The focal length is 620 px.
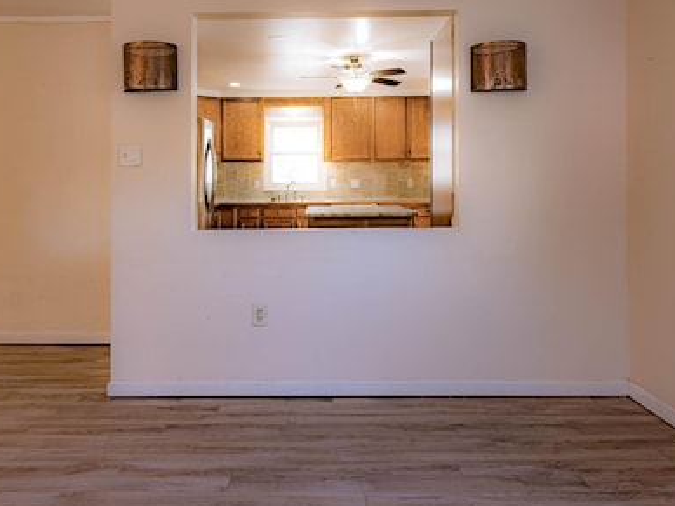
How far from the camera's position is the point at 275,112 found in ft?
26.0

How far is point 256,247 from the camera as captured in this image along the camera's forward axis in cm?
344

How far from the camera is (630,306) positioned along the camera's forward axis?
126 inches

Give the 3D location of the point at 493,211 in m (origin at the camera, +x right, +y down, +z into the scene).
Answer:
(0.84, -0.23, 3.28)

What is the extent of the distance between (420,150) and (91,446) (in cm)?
565

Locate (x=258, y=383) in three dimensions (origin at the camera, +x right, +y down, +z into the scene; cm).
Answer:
(-42, 70, 346)

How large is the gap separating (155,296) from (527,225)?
2050 mm

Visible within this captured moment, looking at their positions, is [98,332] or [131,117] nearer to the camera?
[131,117]

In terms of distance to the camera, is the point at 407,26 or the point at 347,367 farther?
the point at 407,26

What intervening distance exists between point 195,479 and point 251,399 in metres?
0.97

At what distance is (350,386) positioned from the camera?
3410 millimetres

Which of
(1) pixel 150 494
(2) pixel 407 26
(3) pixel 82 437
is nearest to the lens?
(1) pixel 150 494

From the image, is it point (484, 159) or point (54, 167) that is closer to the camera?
point (484, 159)

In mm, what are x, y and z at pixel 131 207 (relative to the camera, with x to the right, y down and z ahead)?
(-1108, -251, 3478)

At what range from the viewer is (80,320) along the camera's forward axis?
15.7ft

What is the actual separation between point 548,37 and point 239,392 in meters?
2.53

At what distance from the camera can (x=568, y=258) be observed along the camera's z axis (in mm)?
3247

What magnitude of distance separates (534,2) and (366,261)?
5.46 ft

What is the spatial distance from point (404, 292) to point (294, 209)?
442cm

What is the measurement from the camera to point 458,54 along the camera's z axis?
10.6 feet

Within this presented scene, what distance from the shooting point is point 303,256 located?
11.2ft

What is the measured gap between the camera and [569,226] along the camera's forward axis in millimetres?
3233

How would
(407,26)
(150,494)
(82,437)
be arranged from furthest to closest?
(407,26)
(82,437)
(150,494)
